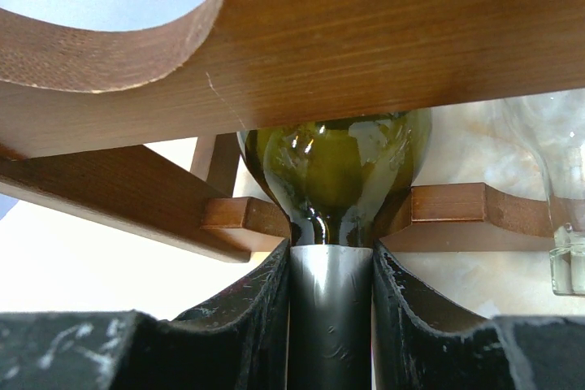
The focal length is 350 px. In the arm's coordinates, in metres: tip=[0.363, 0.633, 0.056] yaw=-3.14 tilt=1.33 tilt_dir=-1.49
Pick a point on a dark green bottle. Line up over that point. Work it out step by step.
Dark green bottle: at (334, 168)
Where the gripper would land: (333, 245)
Offset right in the image ≈ 0.019 m
Offset up in the image ≈ 0.004 m
Image right, in the arm's axes = (cos(yaw), sin(yaw)) = (cos(-3.14), sin(-3.14)) = (-1.000, -0.002)
Image up, in the arm's axes = (-sin(yaw), cos(yaw)) = (0.002, -1.000)
Move = offset right · image right + offset up · image up = 0.019 · (-1.000, -0.002) + 0.004 · (0.002, -1.000) = (-0.019, -0.004) m
New position = tip + move = (0.363, 0.633) + (-0.019, -0.004) = (0.344, 0.629) m
Distance to move = √((-0.019)² + (-0.004)²) = 0.019 m
Lined up to begin with (within 0.02 m)? 0.019 < 0.02, so yes
